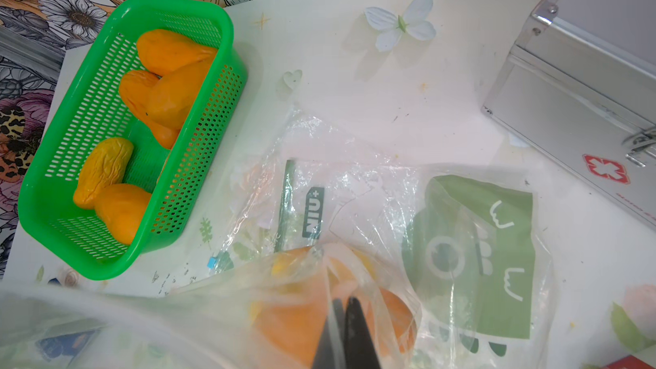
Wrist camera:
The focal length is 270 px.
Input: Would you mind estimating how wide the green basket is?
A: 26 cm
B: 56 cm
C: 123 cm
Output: A
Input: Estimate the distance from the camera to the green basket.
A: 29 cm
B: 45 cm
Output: B
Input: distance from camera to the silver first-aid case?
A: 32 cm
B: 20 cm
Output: B
